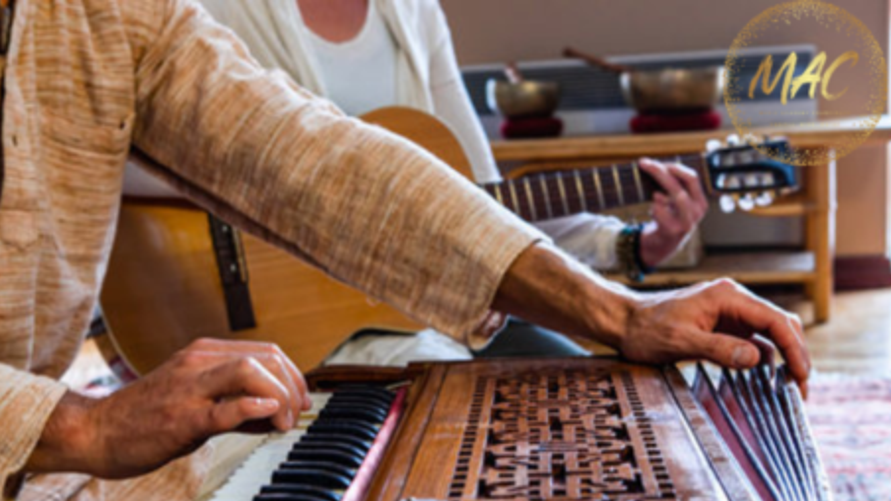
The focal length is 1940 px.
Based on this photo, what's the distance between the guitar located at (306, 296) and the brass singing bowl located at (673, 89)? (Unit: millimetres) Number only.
1509
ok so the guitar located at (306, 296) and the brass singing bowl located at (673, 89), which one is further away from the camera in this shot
brass singing bowl
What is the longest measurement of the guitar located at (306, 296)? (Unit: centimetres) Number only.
92.0
